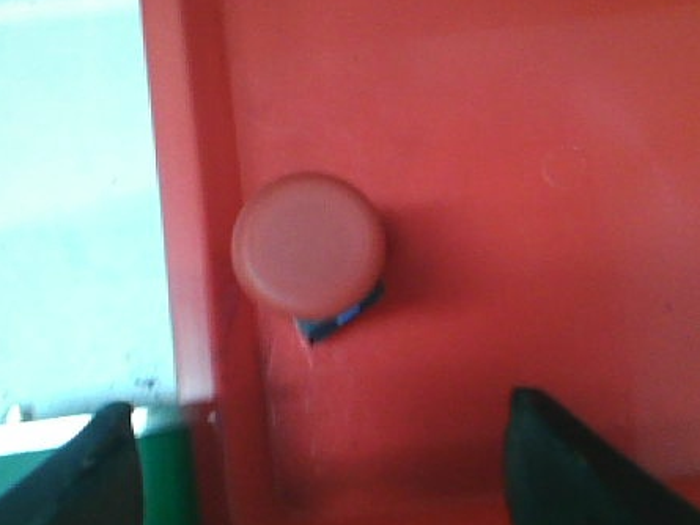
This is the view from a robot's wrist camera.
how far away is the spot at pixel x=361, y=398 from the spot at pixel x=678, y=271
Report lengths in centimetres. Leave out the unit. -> 12
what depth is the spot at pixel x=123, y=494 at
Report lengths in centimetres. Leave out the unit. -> 10
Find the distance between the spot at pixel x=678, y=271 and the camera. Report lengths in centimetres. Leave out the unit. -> 27
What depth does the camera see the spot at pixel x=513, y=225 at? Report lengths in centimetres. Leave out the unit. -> 27
